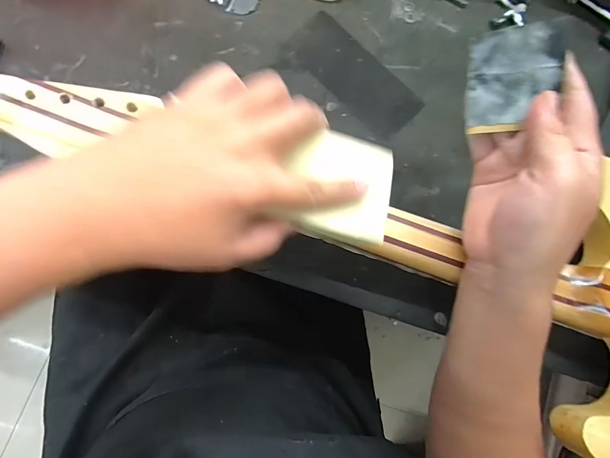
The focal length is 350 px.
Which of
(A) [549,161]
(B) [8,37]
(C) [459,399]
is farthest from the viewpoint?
(B) [8,37]

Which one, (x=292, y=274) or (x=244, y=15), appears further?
(x=244, y=15)

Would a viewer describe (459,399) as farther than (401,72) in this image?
No

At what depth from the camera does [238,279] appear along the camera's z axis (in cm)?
49.1

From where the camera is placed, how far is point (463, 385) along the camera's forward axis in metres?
0.31

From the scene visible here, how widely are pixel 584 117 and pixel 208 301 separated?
0.45 m

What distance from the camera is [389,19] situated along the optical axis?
426 mm

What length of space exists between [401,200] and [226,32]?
0.918 feet

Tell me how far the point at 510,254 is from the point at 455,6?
14.11 inches

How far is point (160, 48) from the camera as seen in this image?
392mm

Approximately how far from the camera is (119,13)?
0.40 metres

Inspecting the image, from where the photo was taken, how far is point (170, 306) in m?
0.47

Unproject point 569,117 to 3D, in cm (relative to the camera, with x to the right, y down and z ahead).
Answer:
(18.9, -7.9, 24.6)

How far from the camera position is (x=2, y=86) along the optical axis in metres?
0.26

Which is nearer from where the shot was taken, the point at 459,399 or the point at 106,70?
the point at 459,399

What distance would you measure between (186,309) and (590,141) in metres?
0.46

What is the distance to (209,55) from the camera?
39.3cm

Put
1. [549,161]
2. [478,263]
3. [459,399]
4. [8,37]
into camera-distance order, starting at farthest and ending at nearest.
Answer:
1. [8,37]
2. [459,399]
3. [478,263]
4. [549,161]

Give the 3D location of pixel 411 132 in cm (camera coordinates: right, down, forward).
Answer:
(12.2, -11.0, 39.6)

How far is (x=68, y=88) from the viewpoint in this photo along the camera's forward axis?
27.4cm

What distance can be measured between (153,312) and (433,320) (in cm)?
35.6

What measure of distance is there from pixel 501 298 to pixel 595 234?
16.0cm

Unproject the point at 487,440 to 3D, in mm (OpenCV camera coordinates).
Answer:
(159, 185, 303)
